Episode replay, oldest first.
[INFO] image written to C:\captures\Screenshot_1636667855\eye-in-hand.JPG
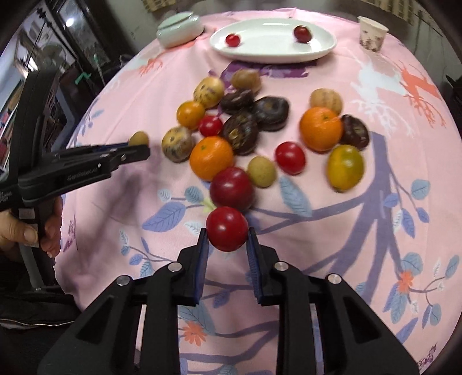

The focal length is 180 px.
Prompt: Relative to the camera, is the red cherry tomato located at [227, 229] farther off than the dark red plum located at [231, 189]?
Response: no

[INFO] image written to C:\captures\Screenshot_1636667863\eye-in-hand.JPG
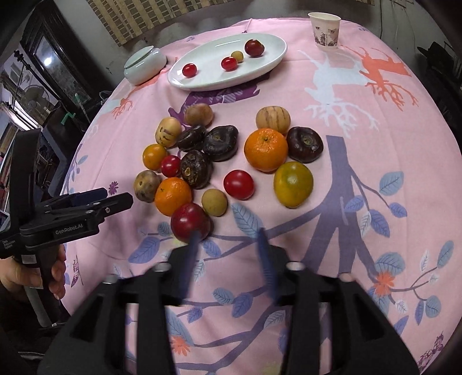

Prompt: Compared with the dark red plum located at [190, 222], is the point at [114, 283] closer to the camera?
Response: yes

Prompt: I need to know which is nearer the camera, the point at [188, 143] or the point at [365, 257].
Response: the point at [365, 257]

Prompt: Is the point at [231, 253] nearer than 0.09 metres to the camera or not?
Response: no

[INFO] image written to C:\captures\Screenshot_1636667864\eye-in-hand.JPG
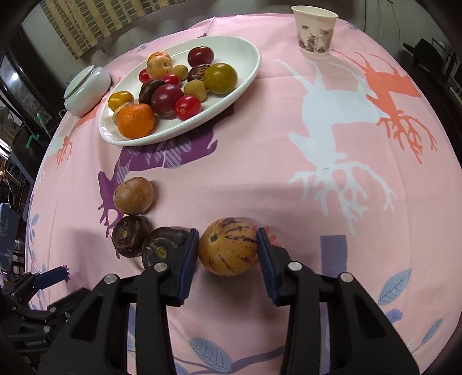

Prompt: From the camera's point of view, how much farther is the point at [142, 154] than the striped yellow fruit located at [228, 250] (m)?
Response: 0.091 metres

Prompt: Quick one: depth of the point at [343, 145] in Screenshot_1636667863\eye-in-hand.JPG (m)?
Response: 0.176 metres

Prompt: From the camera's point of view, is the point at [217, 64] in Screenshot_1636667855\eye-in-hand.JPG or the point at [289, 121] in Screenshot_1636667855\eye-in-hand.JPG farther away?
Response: the point at [217, 64] in Screenshot_1636667855\eye-in-hand.JPG

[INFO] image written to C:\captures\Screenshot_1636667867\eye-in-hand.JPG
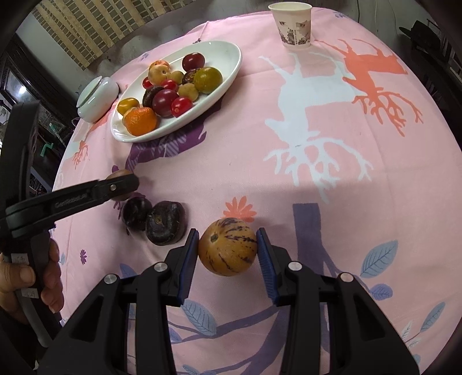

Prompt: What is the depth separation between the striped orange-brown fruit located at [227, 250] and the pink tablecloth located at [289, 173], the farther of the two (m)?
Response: 0.059 metres

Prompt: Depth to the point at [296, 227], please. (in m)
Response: 0.143 metres

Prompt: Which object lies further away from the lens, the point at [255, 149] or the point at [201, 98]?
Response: the point at [201, 98]

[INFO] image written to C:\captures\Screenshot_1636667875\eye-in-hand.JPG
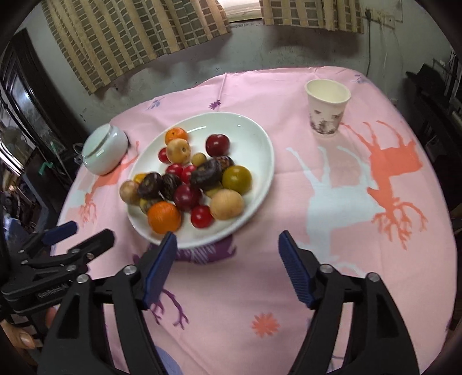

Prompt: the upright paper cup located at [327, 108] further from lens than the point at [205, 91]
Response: no

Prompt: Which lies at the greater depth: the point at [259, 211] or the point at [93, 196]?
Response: the point at [93, 196]

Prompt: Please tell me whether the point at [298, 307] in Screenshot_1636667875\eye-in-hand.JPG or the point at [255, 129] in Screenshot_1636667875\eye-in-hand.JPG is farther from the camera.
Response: the point at [255, 129] in Screenshot_1636667875\eye-in-hand.JPG

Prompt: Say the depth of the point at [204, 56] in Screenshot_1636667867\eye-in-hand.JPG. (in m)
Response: 0.272 metres

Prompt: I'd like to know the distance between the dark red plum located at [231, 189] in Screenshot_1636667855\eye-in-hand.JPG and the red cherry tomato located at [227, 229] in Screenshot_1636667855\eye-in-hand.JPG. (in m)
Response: 0.042 metres

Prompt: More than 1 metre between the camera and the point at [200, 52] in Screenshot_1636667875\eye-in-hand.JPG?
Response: no

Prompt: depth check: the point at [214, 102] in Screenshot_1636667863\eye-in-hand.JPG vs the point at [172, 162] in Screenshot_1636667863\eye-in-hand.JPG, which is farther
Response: the point at [214, 102] in Screenshot_1636667863\eye-in-hand.JPG

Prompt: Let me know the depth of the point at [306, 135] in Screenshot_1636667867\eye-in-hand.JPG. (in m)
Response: 0.166 metres

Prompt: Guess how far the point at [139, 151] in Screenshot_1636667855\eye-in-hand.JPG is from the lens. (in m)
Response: 0.170 metres

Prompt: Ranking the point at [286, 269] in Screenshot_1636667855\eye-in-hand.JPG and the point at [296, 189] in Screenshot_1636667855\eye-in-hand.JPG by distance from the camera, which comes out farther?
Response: the point at [296, 189] in Screenshot_1636667855\eye-in-hand.JPG

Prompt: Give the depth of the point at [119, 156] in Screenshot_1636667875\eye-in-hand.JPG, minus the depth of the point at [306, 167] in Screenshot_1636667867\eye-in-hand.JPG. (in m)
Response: 0.218 metres

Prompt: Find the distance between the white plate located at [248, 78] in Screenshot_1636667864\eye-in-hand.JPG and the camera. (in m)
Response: 0.158 metres

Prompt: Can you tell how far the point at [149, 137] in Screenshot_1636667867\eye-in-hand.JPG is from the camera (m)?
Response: 0.201 metres

